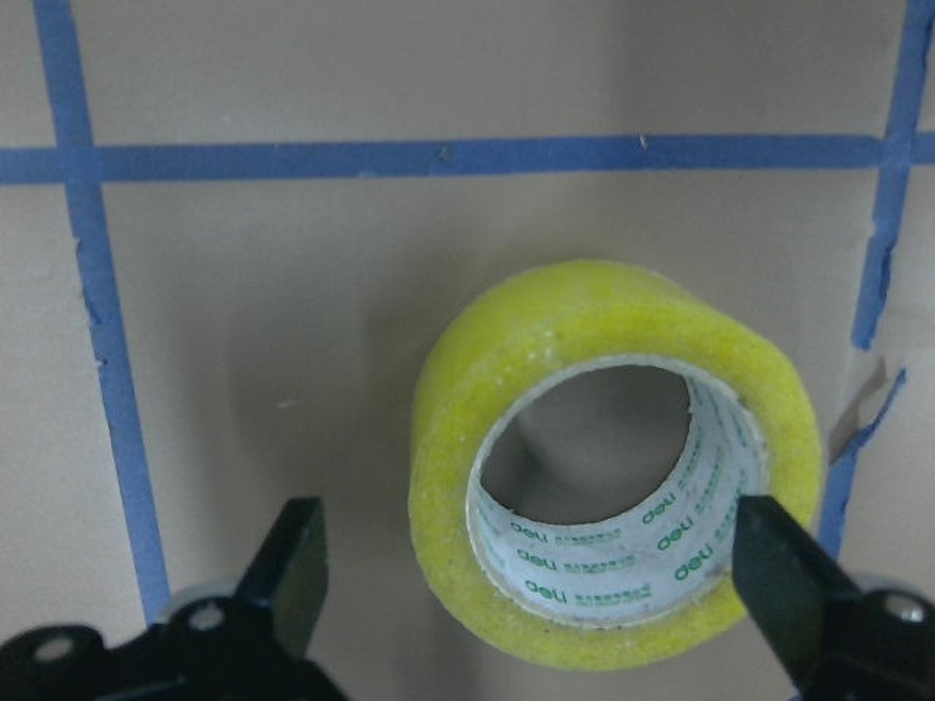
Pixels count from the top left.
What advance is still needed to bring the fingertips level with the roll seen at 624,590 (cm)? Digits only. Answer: 4.0
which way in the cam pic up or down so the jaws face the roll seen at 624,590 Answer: down
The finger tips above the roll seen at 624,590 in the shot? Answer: yes
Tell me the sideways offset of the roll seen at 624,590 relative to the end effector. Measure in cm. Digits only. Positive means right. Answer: +3.1
